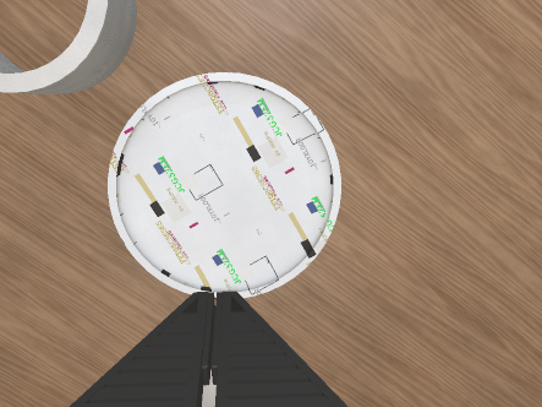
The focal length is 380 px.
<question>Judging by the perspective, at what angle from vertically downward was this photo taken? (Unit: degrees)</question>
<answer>16</answer>
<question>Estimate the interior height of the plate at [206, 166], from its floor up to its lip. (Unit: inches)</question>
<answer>0.3</answer>
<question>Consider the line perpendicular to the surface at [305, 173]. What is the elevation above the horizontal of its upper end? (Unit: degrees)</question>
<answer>87</answer>
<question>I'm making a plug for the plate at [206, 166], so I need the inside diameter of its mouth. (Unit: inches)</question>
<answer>5.0</answer>
